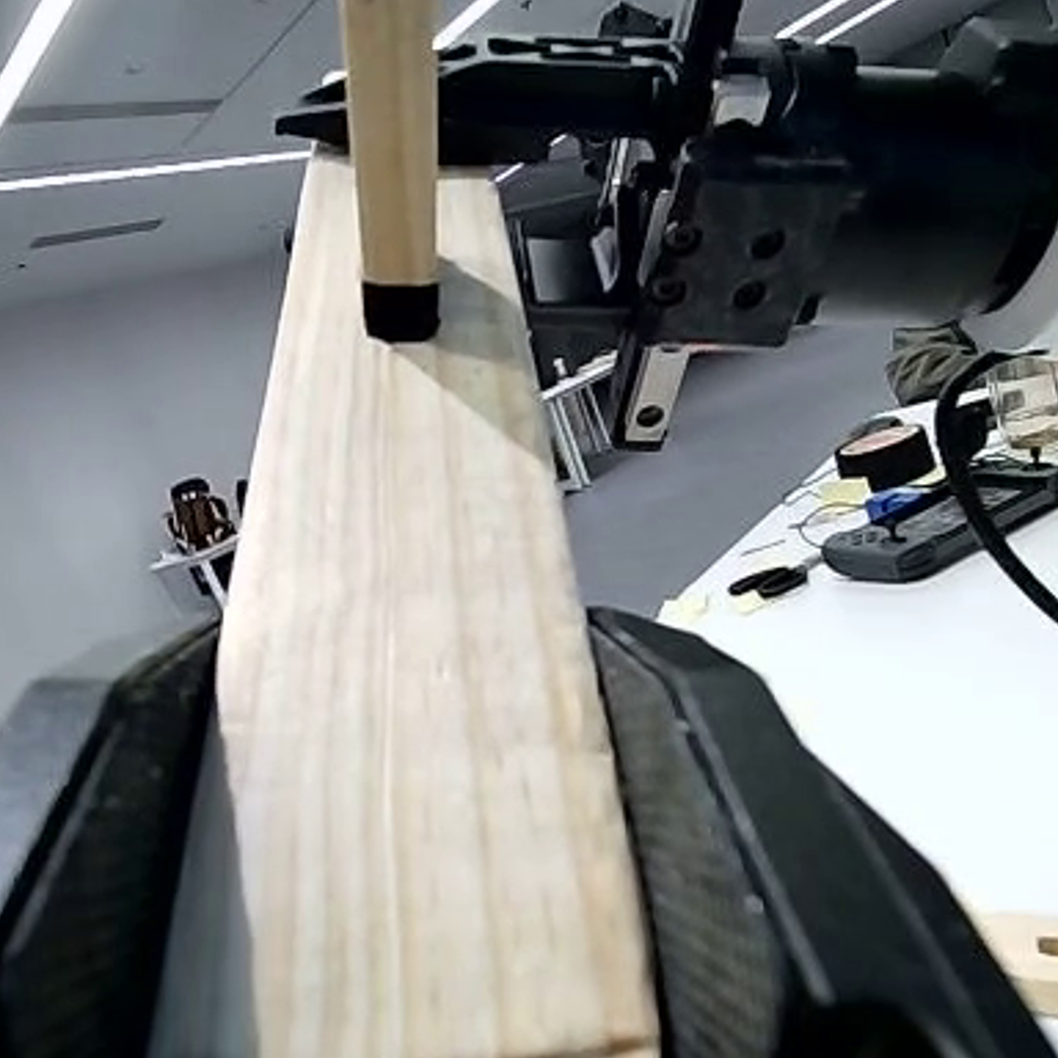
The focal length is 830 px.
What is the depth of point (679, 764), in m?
0.066
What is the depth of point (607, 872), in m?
0.073
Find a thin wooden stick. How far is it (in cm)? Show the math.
Position in the image: (387, 86)
Edges: (345, 133), (436, 132)
Size in pixels = sqrt((436 - 345)**2 + (133 - 132)**2) = 91 px
Actual size ~ 1.2 cm
Distance = focal length * actual size / size in pixels = 830 * 1.2 / 91 = 10.9 cm
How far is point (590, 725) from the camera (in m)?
0.082
